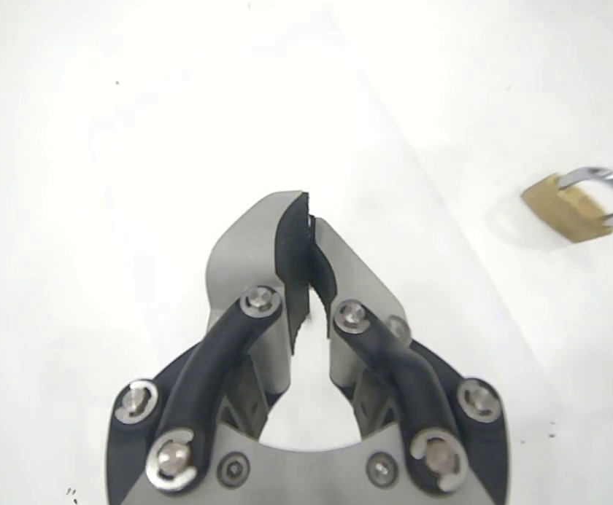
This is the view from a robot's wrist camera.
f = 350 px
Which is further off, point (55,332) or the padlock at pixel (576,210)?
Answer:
point (55,332)
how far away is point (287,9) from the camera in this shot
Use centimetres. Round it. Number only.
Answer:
25
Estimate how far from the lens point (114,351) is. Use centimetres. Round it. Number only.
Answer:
22
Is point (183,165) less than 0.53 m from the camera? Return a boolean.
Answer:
True
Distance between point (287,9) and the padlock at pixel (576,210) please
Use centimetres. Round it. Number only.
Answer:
24
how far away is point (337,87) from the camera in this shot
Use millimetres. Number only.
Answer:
238
